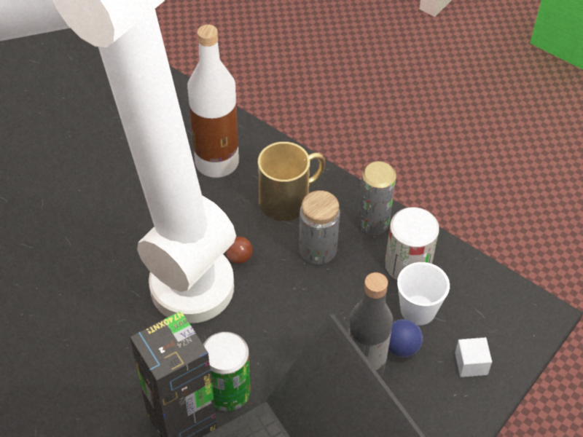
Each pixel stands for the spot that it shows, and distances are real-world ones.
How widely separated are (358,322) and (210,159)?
455mm

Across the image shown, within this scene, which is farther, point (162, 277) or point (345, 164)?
point (345, 164)

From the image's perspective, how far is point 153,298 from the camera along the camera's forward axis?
1.602 meters

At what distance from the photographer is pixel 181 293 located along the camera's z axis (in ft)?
5.192

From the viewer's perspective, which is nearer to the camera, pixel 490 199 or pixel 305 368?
pixel 305 368

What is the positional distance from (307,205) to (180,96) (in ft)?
1.412

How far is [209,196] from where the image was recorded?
5.746 ft

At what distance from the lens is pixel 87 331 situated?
159.1 centimetres

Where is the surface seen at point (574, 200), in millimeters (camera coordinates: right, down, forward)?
(804, -51, 2937)

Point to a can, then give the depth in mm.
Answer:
[229,370], 1416 mm

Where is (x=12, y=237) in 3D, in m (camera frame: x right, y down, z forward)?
(-0.458, 0.030, 1.696)

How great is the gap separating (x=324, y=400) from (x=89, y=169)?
0.629 meters

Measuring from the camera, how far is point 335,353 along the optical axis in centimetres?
141.5

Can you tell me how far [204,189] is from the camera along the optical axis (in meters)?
1.761

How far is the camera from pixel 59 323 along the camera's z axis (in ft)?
5.246

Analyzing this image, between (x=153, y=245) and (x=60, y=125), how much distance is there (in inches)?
18.36

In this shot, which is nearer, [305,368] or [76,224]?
[305,368]

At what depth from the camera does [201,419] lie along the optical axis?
1.445 m
